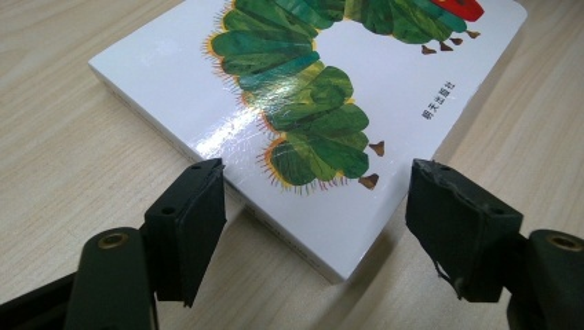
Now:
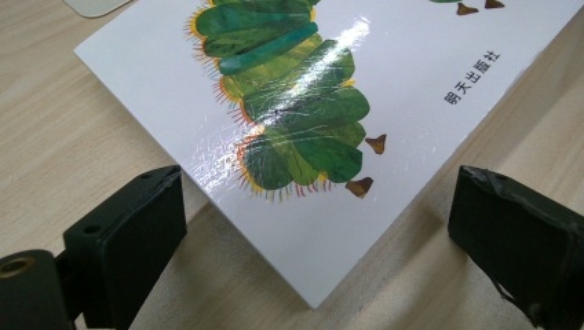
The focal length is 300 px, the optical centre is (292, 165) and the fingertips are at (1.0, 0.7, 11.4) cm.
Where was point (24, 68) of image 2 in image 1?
[31, 44]
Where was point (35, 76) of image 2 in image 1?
[44, 52]
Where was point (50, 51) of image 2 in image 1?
[55, 29]
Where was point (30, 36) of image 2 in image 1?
[33, 14]
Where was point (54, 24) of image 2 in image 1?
[55, 3]
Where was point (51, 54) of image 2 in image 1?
[57, 32]
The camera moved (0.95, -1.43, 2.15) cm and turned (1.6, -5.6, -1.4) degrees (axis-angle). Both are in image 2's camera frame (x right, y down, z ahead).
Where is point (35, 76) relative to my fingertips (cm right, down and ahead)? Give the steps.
Match in image 1: (44, 52)
Lens distortion: small
With the camera's turn undone = (44, 52) rotated by (-1.6, 5.6, 1.4) degrees = (94, 64)
Shift in x = 94 - 35 = 59 px
Pixels from centre = 94 - 292 = -198 px
Depth = (focal length * move right - pixels from centre * move ahead) / shift = (300 * 0.95 - (-198) * 2.15) / 59 = (285 - (-425.7)) / 59 = 710.7 / 59 = 12.0 cm
Right of the camera = (x - centre x) * depth / focal length = (35 - 292) * 12.0 / 300 = -10.3 cm
Down from the camera = (y - centre y) * depth / focal length = (76 - 165) * 12.0 / 300 = -3.6 cm
From the fingertips = (right, down, depth) - fingertips = (-10.3, -3.6, 12.0) - (1.0, 0.7, 11.4) = (-11.3, -4.3, 0.6) cm
Would the fingertips close on that exact spot? no
